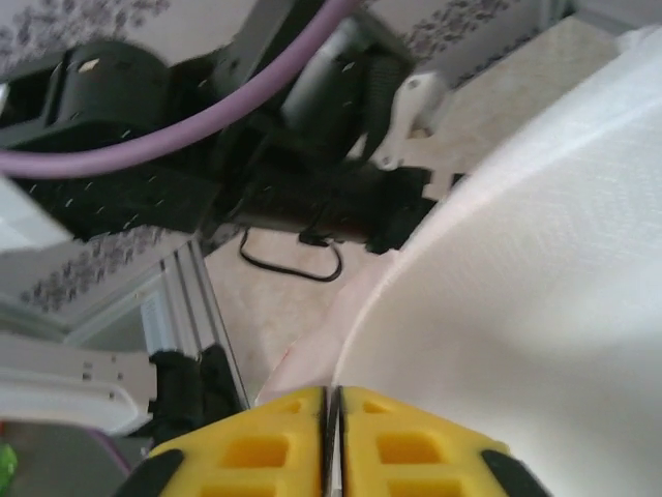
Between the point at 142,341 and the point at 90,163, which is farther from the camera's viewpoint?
the point at 142,341

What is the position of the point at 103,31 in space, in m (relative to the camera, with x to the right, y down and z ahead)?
(-0.250, -0.244, 0.443)

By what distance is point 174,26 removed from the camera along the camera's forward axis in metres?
0.471

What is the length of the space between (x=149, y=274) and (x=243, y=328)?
0.236 m

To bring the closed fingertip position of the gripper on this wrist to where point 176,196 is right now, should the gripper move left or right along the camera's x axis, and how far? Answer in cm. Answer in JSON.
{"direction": "left", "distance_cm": 6.7}

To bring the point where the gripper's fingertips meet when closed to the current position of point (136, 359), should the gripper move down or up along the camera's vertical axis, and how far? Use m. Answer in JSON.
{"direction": "down", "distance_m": 0.067}

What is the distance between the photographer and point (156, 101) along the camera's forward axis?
0.554 ft

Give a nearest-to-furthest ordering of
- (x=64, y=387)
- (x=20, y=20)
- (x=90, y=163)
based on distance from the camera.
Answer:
(x=90, y=163) < (x=64, y=387) < (x=20, y=20)

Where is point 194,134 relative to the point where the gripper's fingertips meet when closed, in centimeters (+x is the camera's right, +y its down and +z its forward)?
(-4.8, -7.7, 4.9)

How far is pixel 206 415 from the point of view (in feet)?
1.424

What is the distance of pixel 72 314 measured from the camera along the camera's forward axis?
681 mm

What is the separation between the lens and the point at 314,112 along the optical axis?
0.176 meters

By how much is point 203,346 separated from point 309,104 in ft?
1.583

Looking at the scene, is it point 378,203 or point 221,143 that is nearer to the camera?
point 221,143

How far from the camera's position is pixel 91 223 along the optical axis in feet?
0.578

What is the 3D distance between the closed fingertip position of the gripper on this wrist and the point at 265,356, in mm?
462

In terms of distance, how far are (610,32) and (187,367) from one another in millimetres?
737

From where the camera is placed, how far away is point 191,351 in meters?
0.583

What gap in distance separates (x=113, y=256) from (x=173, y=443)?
0.673 metres

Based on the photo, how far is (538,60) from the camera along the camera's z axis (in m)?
0.613

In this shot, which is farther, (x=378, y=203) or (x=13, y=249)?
(x=378, y=203)

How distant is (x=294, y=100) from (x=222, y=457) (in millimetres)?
149

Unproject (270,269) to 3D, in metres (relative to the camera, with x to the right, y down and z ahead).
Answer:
(-0.090, 0.025, 0.605)

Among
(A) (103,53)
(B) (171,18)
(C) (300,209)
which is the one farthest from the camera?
(B) (171,18)

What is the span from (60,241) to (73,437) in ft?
1.660

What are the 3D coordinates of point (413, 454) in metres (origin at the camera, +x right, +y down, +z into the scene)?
(0.015, 0.036, 0.072)

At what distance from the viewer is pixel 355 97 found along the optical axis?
0.569 feet
